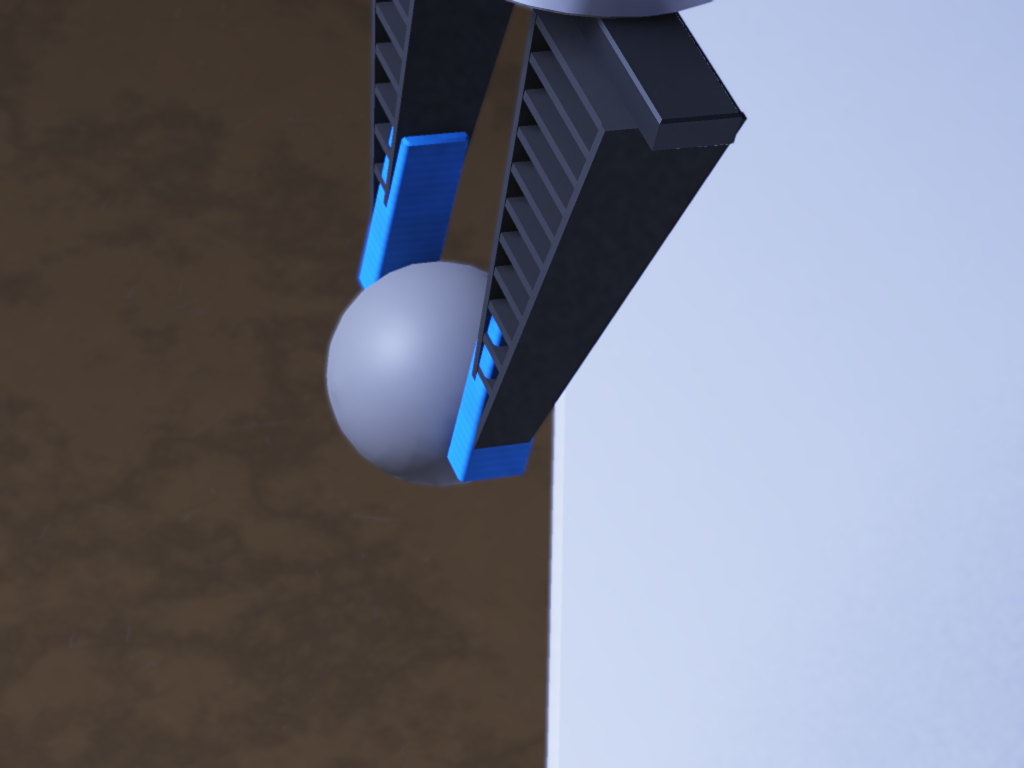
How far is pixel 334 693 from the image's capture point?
171.9 centimetres

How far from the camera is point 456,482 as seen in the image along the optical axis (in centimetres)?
59.4

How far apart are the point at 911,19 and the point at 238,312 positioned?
40.29 inches

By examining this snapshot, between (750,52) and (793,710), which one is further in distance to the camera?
(750,52)

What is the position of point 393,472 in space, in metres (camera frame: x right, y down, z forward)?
(-0.021, 0.016, 0.593)

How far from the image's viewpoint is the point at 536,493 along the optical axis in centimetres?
183.3

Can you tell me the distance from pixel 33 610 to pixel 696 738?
3.451ft

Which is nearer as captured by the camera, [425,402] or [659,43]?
[659,43]

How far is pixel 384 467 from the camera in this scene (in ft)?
1.944

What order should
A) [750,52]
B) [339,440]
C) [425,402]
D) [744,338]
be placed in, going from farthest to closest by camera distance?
[339,440], [750,52], [744,338], [425,402]

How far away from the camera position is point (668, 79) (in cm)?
49.8

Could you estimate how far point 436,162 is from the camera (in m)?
0.590

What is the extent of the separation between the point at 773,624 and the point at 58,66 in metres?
1.409

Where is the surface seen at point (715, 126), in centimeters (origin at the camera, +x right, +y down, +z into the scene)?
(3.0, -3.8, 49.5)

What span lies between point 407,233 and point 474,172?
1.449 m

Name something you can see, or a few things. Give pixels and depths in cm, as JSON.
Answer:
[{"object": "ball", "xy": [407, 367], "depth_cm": 57.9}]

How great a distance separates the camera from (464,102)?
1.919 feet

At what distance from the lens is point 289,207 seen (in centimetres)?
201.6
